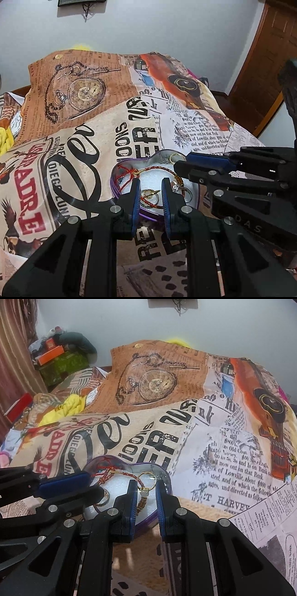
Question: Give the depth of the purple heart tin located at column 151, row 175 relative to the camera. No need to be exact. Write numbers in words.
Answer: sixteen centimetres

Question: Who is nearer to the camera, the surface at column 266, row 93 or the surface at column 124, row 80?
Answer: the surface at column 124, row 80

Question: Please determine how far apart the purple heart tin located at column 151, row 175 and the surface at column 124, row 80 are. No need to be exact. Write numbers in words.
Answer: thirty-six centimetres

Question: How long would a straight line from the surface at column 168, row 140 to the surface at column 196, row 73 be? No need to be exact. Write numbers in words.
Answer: one hundred sixty-nine centimetres

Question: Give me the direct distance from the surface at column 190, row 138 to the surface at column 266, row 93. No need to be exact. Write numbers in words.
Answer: one hundred eighty-eight centimetres

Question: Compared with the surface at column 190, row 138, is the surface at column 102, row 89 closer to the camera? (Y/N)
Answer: N

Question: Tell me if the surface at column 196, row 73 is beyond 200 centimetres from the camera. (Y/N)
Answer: N

